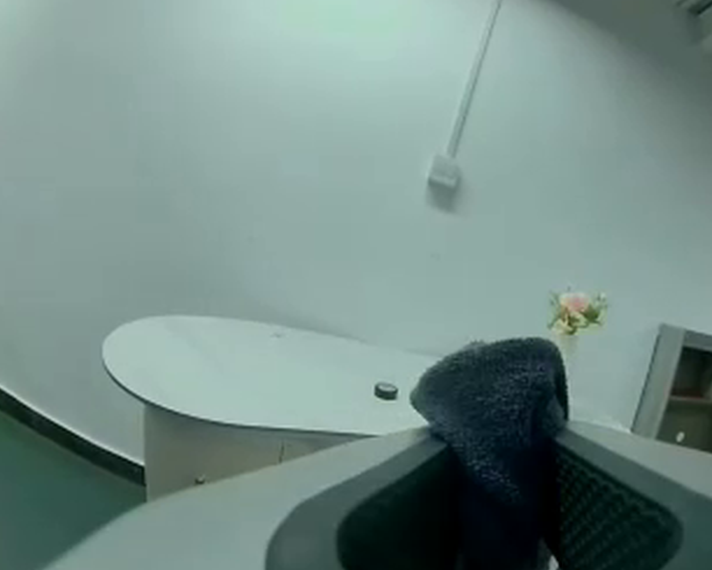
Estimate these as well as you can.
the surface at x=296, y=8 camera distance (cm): 105.3
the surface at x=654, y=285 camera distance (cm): 100.7
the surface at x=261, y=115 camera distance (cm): 109.4
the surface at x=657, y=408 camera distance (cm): 95.5
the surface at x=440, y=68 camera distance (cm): 102.5
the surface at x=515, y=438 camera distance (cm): 7.7
